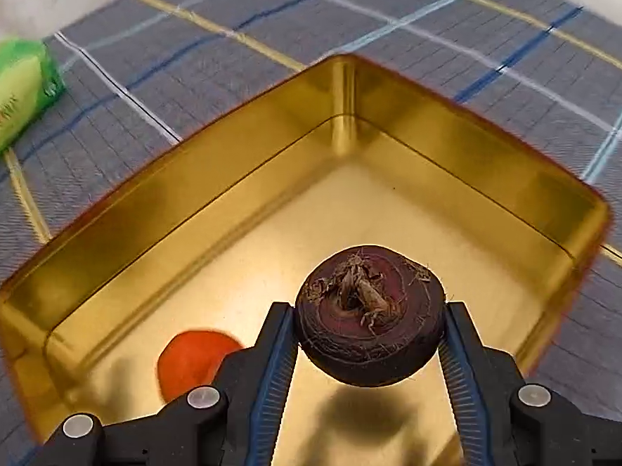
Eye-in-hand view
1. If a tool sweeps the orange-red tomato at <192, 356> rightward in the camera image, does the orange-red tomato at <192, 356> get closer to the dark brown fruit at <367, 308>?
yes
2. If a robot told to pick up whichever of the orange-red tomato at <192, 356> or the dark brown fruit at <367, 308> is on the right grabbed the wrong one, which did it grab?
the orange-red tomato
